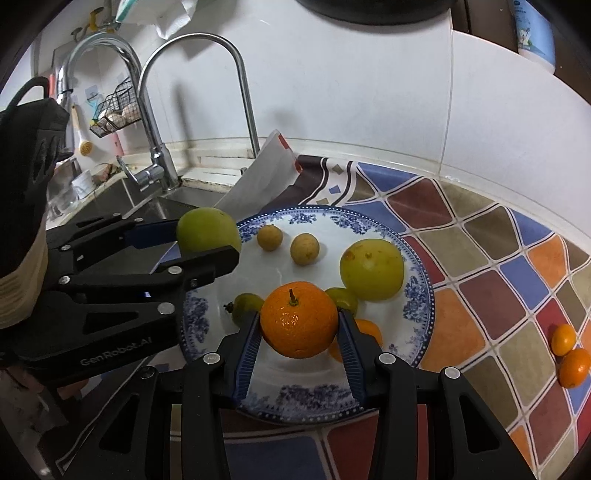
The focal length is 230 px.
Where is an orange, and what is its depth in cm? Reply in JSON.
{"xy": [299, 320], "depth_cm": 10.1}
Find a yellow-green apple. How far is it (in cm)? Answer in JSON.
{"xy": [370, 268], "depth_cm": 15.0}
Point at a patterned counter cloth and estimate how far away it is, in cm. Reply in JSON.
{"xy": [491, 258], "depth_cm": 19.5}
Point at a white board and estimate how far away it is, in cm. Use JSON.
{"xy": [262, 172], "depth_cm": 26.8}
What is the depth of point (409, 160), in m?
0.258
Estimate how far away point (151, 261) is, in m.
0.277
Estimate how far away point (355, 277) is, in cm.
15.6
